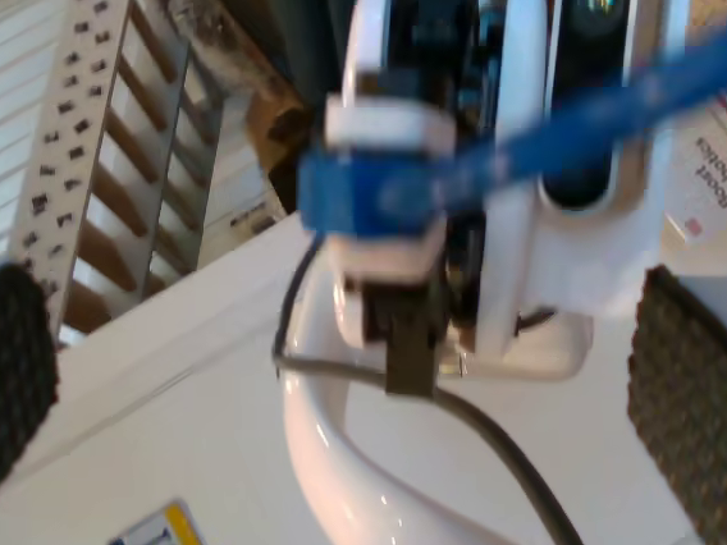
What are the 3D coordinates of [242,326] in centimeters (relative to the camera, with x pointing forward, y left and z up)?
(131.4, 20.4, -9.2)

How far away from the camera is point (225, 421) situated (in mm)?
1309

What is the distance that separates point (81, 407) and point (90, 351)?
95 mm

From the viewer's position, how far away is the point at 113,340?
4.316 ft

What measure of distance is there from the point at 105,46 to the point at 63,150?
0.400 m

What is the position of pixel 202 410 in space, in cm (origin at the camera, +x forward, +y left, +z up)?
(131.0, 26.9, -23.0)

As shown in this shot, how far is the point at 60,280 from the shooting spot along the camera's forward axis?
2640mm

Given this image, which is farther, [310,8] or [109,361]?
[310,8]

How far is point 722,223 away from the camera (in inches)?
52.59

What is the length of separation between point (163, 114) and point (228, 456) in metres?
2.579

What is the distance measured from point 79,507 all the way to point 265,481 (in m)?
0.310

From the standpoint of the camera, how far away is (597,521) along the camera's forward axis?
1.173 metres

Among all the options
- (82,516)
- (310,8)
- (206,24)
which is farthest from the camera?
(206,24)

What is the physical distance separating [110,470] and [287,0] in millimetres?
1203

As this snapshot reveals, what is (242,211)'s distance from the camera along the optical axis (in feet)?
14.312

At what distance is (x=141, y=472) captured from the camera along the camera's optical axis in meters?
1.309

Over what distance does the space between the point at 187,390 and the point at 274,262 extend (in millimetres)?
259

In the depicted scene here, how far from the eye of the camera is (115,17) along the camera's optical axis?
2.788 meters

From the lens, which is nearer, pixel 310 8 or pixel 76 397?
pixel 76 397

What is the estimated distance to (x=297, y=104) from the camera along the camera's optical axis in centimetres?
329.9

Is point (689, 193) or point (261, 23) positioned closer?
point (689, 193)

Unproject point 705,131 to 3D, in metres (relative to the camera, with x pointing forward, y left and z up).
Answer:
(1.359, -0.594, 0.245)

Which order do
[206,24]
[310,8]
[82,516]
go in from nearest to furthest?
[82,516] → [310,8] → [206,24]
